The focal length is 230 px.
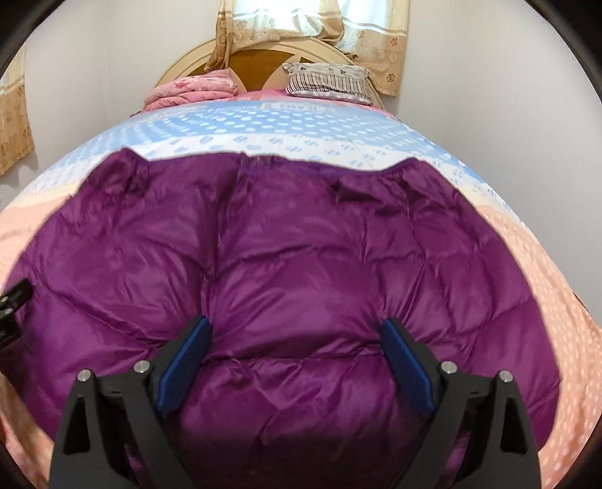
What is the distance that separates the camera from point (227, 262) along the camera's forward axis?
5.15 inches

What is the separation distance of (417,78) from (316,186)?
1.895 metres

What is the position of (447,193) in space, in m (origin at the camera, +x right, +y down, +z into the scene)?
(0.145, -0.060, 0.177)

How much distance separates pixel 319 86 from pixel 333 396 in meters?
1.538

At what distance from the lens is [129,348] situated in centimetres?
9.0

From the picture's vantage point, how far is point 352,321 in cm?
10.4

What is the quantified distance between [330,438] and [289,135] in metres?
0.504

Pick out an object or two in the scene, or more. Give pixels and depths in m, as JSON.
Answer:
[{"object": "striped pillow", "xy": [325, 81], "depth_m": 1.136}, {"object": "rounded wooden headboard", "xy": [260, 60], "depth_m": 1.171}, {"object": "dotted bedspread", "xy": [286, 128], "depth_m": 0.506}, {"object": "puffy quilted purple jacket", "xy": [286, 263], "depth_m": 0.125}]

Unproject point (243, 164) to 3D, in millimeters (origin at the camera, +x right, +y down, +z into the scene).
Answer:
(-47, -87, 201)

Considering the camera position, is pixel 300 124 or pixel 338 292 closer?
pixel 338 292

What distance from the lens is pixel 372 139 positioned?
0.491 meters

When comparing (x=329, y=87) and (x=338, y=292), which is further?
(x=329, y=87)

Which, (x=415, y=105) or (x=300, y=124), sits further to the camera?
(x=415, y=105)

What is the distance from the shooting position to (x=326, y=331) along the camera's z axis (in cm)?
9.8

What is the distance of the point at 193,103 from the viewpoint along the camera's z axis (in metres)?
0.957

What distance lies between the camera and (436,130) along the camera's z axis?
1442mm

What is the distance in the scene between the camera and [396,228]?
0.162 metres

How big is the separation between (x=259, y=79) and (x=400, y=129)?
3.946ft
